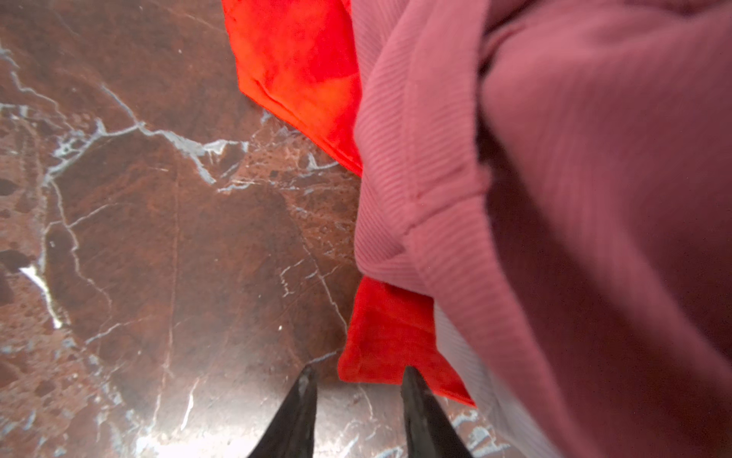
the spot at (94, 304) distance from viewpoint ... 10.6cm
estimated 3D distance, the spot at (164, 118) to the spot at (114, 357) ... 9.6cm
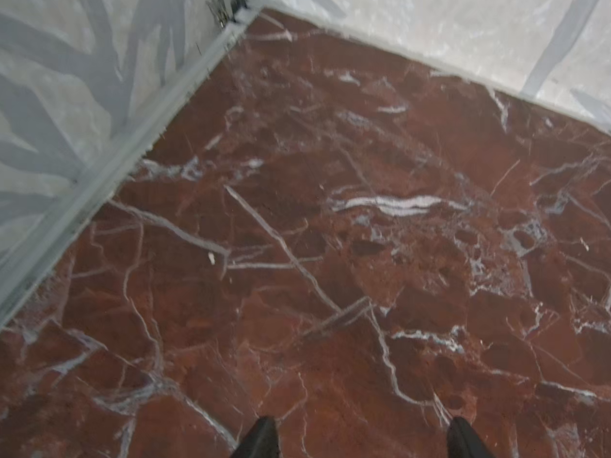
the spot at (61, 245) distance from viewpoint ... 28.2cm
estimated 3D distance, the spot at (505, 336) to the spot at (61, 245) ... 34.3cm
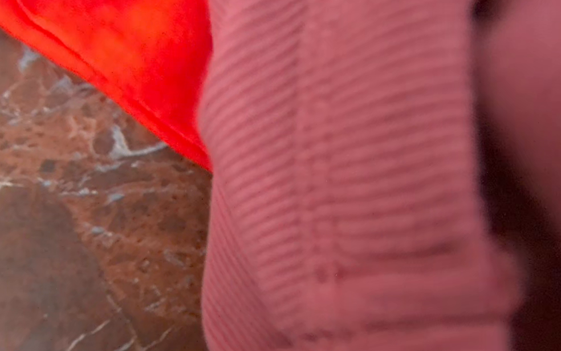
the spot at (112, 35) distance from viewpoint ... 8.7cm
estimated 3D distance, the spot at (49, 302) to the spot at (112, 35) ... 6.1cm
